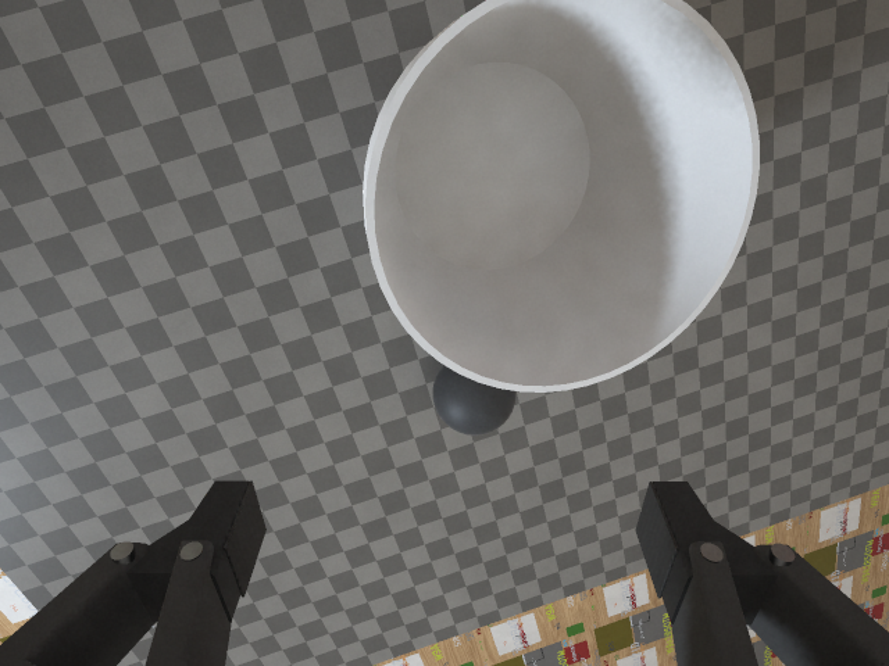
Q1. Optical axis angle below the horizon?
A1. 64 deg

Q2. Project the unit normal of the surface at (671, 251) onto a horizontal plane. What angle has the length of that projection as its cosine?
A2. 4 deg

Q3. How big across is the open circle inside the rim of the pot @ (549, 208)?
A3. 13.7 centimetres

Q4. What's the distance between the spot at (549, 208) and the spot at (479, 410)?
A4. 11.4 centimetres

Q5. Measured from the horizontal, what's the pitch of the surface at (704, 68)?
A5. 89 deg

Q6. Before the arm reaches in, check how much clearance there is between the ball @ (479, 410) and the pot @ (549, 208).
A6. 3.1 centimetres

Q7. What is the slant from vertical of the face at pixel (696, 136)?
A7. 4 deg

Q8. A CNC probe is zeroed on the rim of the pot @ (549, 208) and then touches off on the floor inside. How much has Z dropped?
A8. 10.1 centimetres

